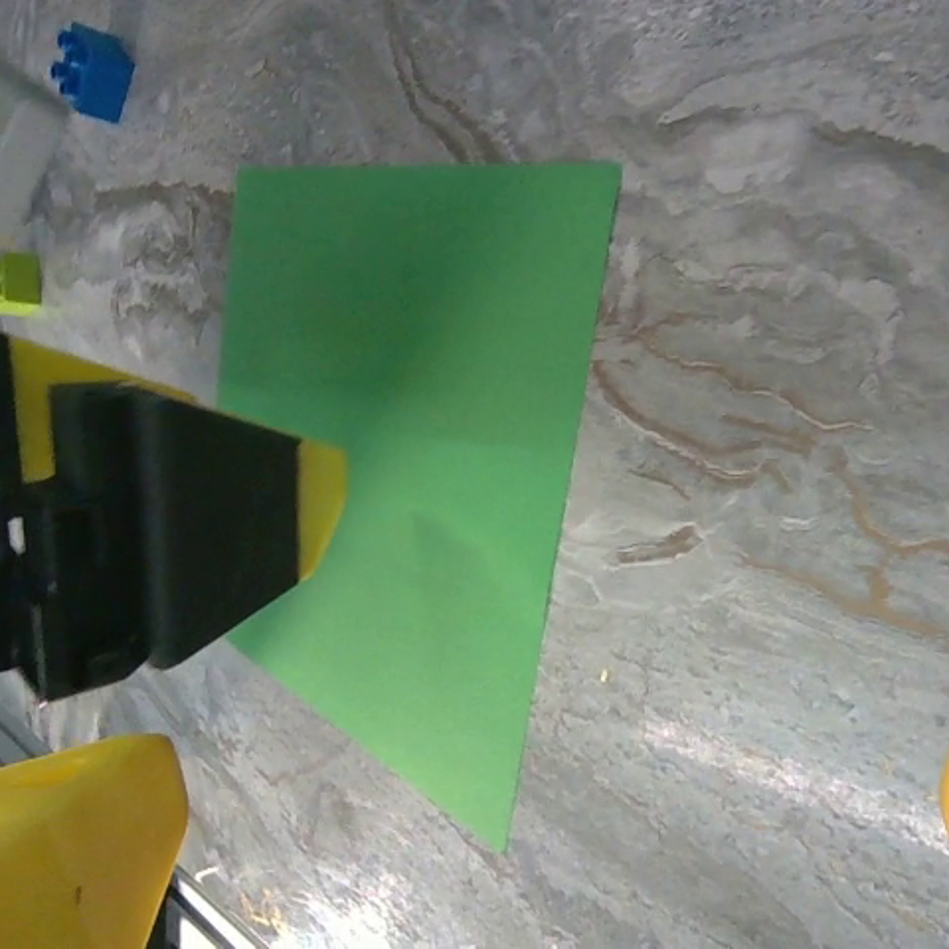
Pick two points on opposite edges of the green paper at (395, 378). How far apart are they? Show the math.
True span ≈ 19.6 cm
Opposite edges: (338, 726), (430, 168)
Span in pixels = √((430 - 338)² + (726 - 168)²) = 566 px
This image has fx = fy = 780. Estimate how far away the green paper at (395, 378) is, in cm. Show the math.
Distance from the camera = focal length × true span / span in pixels = 780 × 19.6 / 566 = 27.0 cm
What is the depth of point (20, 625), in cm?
16.2
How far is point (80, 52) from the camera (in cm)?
36.4
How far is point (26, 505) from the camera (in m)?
0.154
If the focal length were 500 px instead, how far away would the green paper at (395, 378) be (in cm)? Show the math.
Distance from the camera = focal length × true span / span in pixels = 500 × 19.6 / 566 = 17.3 cm
